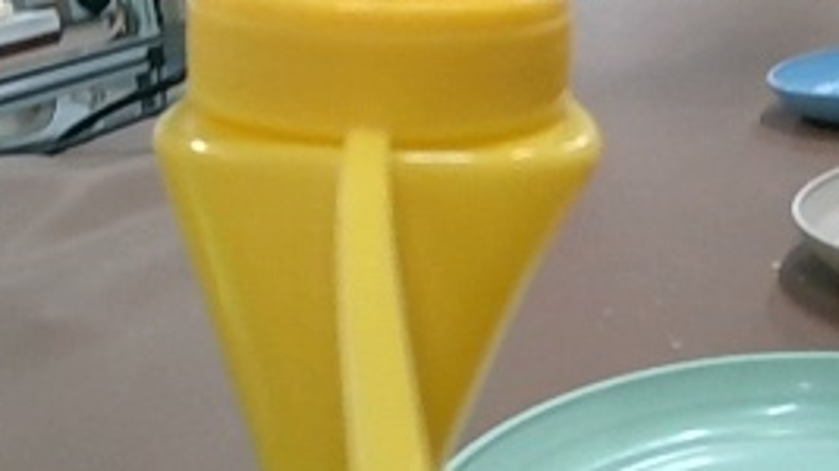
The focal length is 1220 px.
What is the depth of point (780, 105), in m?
0.866
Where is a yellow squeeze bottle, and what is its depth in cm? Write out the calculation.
Pixel: (375, 149)
Endpoints: (203, 283), (582, 180)
Size in pixels = √((582 − 203)² + (283 − 180)²) = 393 px
Real size ≈ 4.0 cm
Distance from the camera = focal length × real size ÷ size in pixels = 1220 × 4.0 ÷ 393 = 12.4 cm
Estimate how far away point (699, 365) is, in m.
0.377
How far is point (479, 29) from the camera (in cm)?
12.0
